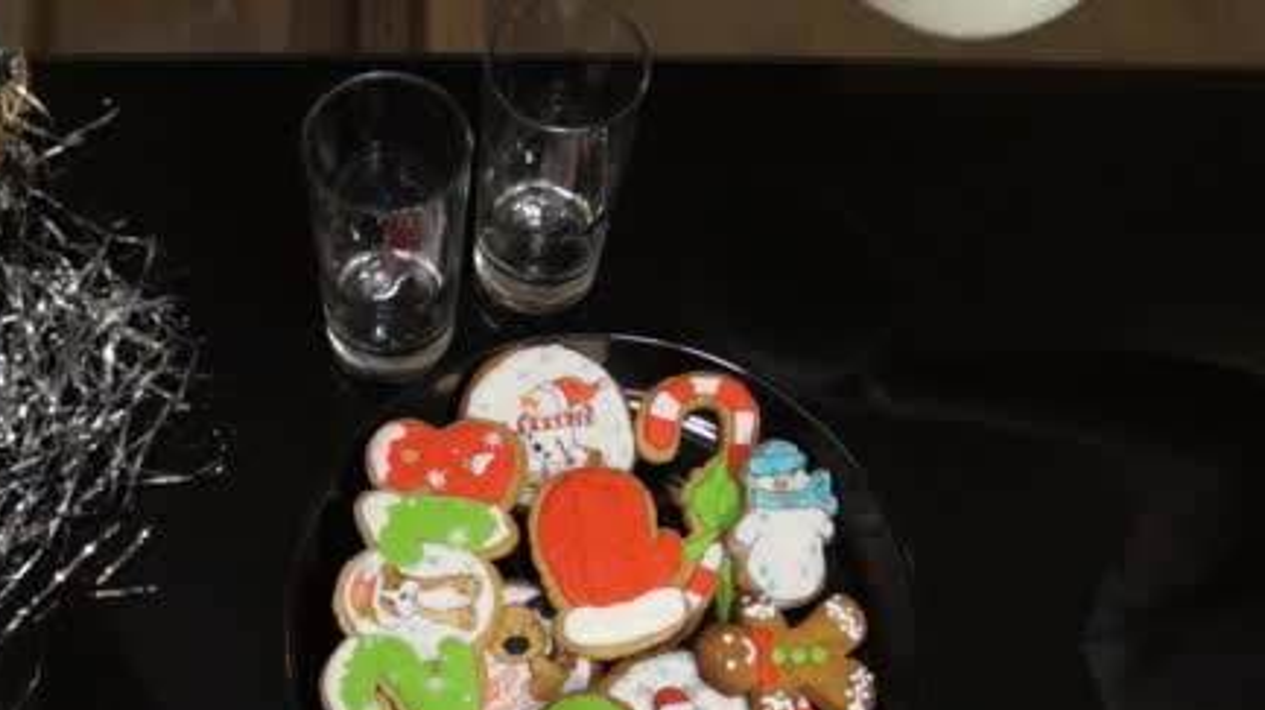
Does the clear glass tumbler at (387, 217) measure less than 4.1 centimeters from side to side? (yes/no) No
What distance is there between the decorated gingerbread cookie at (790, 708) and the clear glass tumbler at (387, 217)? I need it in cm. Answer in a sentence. distance from the decorated gingerbread cookie at (790, 708) to the clear glass tumbler at (387, 217) is roughly 26.8 centimeters
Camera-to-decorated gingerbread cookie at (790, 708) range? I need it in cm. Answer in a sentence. From the viewpoint of this photo, the decorated gingerbread cookie at (790, 708) is 99.7 centimeters away.
